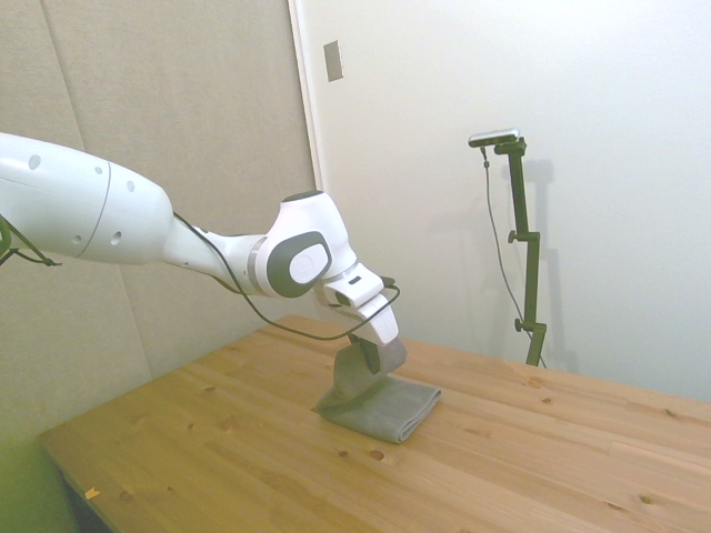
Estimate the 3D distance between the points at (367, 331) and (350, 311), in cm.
4.5
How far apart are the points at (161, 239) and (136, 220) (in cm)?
4.2
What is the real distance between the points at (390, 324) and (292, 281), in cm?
17.4
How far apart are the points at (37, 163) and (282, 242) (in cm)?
28.7
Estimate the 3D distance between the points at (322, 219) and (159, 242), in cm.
23.9
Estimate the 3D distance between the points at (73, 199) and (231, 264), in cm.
26.8
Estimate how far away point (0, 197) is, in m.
0.382
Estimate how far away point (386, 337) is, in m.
0.677
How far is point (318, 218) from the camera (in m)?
0.650
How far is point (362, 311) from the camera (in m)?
0.666
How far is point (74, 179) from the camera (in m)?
0.417
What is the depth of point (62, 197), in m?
0.409
